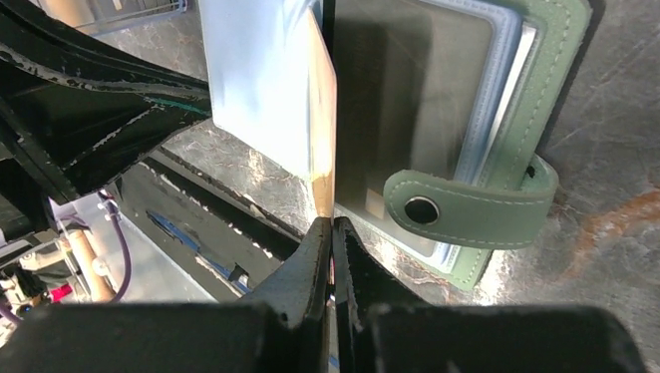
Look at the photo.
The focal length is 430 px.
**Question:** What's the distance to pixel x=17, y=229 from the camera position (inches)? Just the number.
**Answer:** 6.7

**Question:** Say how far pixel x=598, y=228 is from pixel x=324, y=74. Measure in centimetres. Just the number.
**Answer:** 8.9

